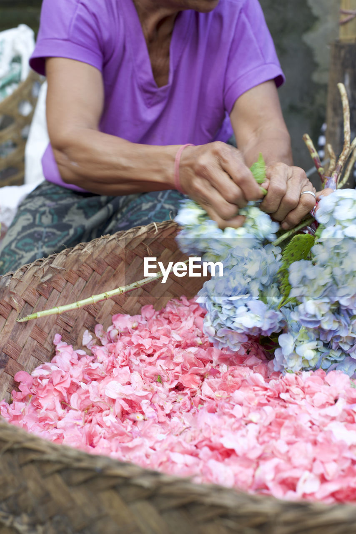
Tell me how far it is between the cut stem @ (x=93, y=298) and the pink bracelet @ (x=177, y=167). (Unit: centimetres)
23cm.
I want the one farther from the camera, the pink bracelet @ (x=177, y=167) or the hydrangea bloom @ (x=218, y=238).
The pink bracelet.
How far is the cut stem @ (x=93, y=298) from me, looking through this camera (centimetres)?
103cm.
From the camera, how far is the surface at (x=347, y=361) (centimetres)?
92cm.
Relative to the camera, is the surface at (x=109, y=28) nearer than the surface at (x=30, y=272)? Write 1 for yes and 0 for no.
0
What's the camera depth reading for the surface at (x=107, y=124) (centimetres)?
143cm.
